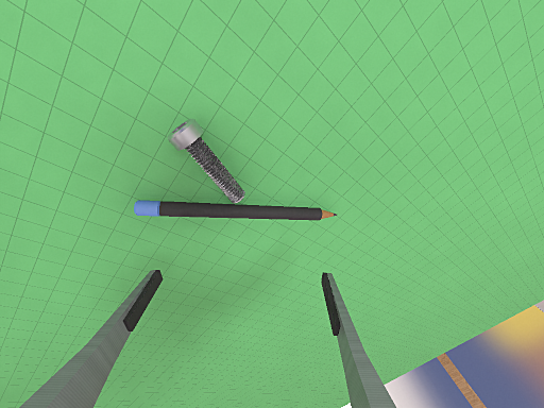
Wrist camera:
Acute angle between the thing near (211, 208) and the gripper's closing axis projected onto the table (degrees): 11 degrees
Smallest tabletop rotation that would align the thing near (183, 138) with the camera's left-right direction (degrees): 61 degrees
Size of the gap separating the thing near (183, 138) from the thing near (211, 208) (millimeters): 5 millimeters
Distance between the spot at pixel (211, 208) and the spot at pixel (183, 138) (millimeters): 45 millimeters
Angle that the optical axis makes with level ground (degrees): 54 degrees
